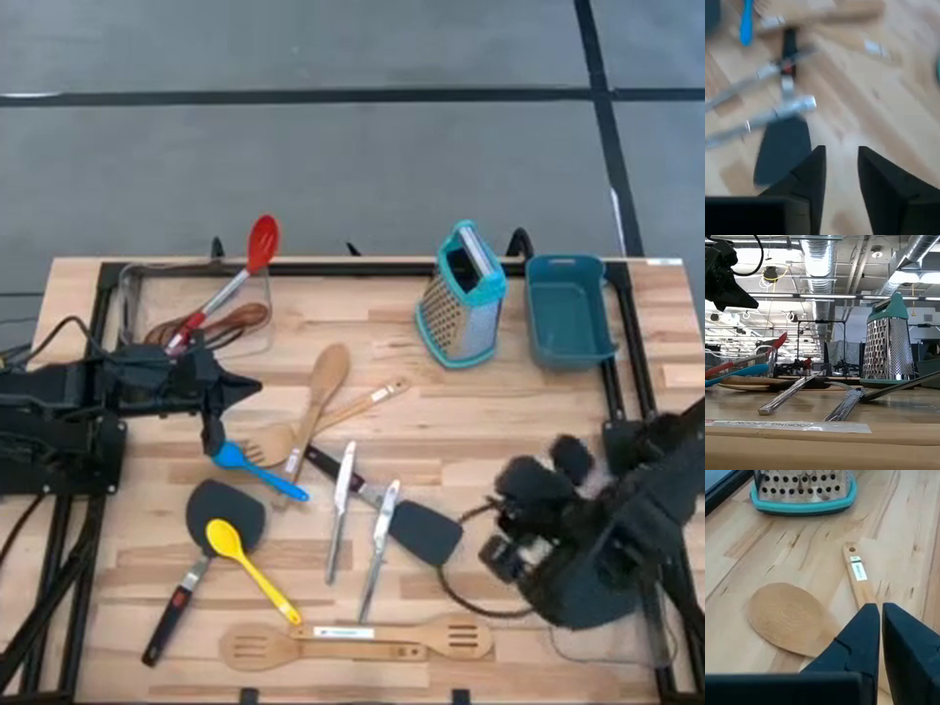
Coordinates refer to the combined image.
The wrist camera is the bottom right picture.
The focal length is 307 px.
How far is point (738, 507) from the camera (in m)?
0.46
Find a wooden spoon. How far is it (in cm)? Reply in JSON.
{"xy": [790, 618], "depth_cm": 30.2}
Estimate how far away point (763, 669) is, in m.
0.27
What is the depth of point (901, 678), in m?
0.08
